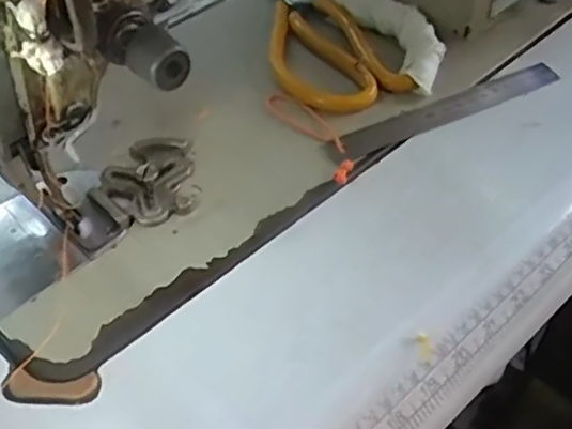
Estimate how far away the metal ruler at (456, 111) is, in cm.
42.5
